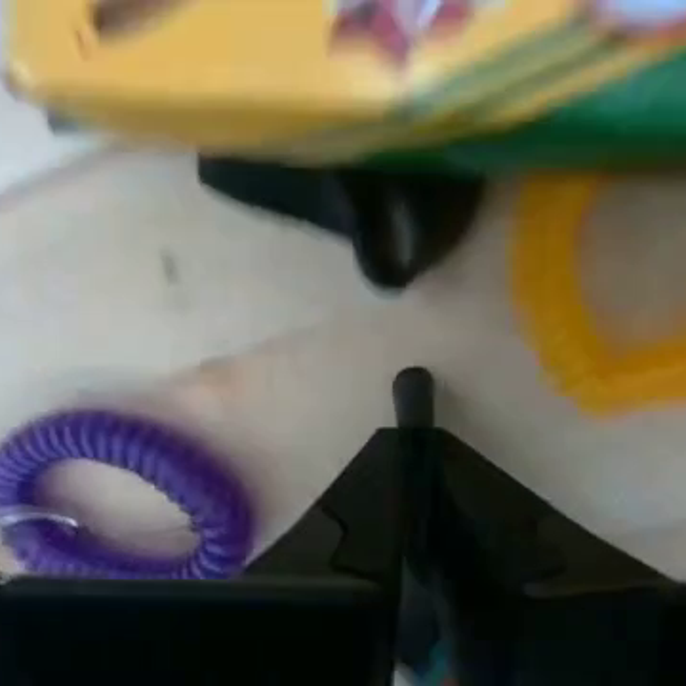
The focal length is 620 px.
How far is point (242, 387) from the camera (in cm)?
11.9
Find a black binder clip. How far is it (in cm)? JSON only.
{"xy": [372, 214], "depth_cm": 9.2}
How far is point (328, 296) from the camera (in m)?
0.109
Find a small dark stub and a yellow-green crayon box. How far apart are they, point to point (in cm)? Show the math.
Small dark stub: at (410, 393), depth: about 10.7 cm
Yellow-green crayon box: at (504, 60), depth: about 5.5 cm
Offset in the image plane: about 3.4 cm
Depth offset = 10.7 - 5.5 = 5.2 cm
Distance = sqrt(offset in the image plane^2 + depth offset^2) = sqrt(3.4^2 + 5.2^2) = 6.2 cm
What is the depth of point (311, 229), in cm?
10.6
